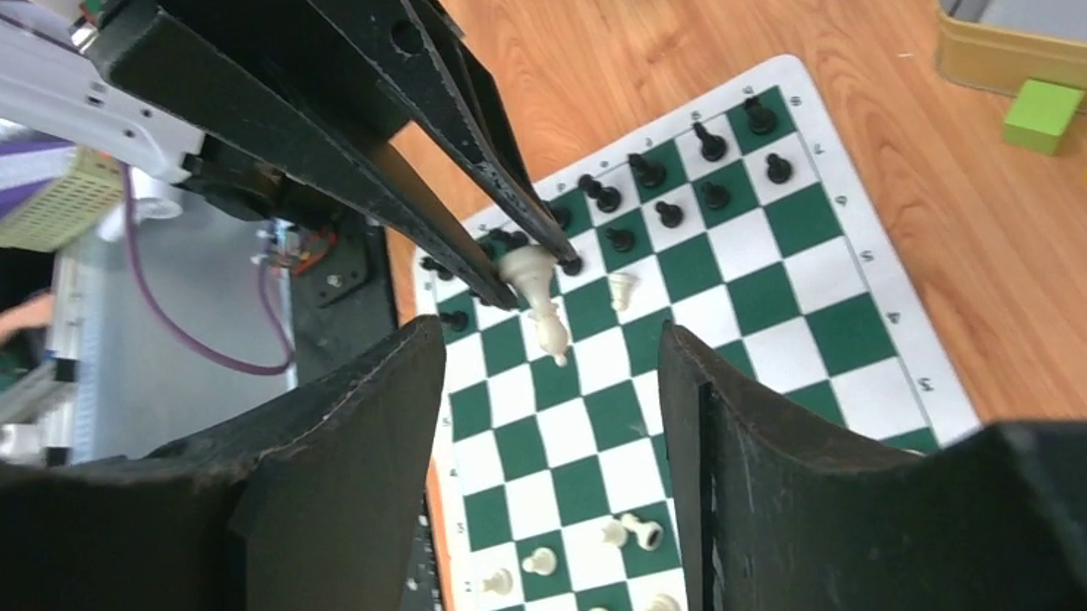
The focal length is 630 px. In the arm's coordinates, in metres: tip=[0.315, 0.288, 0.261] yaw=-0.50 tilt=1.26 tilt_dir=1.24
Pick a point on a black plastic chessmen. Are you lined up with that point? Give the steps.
Black plastic chessmen: pixel (711, 141)
Spot straight below the gripper: (769, 417)
Offset right in the picture ≈ -0.015 m
Offset up in the picture ≈ 0.170 m
Picture right, in the arm's axes = (cos(yaw), sin(yaw)) = (cos(-0.50), sin(-0.50)) = (0.878, -0.479)
Picture up, in the arm's axes = (-sin(yaw), cos(yaw)) = (0.479, 0.878)
Move = offset right × picture right + offset up × picture up = -0.015 × (0.878, -0.479) + 0.170 × (0.479, 0.878) = (0.068, 0.156) m
New position = tip + move = (0.315, 0.288) + (0.068, 0.156) = (0.383, 0.444) m
Length of the move = √(0.068² + 0.156²) = 0.170 m
Lined up (within 0.02 m)? 0.170 ≥ 0.02, so no
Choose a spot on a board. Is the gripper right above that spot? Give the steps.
Board: pixel (775, 274)
Spot straight below the gripper: (769, 417)
Offset right in the picture ≈ 0.012 m
Offset up in the picture ≈ 0.082 m
Picture right, in the arm's axes = (cos(yaw), sin(yaw)) = (cos(-0.50), sin(-0.50)) = (0.878, -0.479)
Picture up, in the arm's axes = (-sin(yaw), cos(yaw)) = (0.479, 0.878)
Move = offset right × picture right + offset up × picture up = 0.012 × (0.878, -0.479) + 0.082 × (0.479, 0.878) = (0.050, 0.066) m
New position = tip + move = (0.315, 0.288) + (0.050, 0.066) = (0.365, 0.354) m
Length of the move = √(0.050² + 0.066²) = 0.083 m
Lined up (within 0.02 m)? 0.083 ≥ 0.02, so no
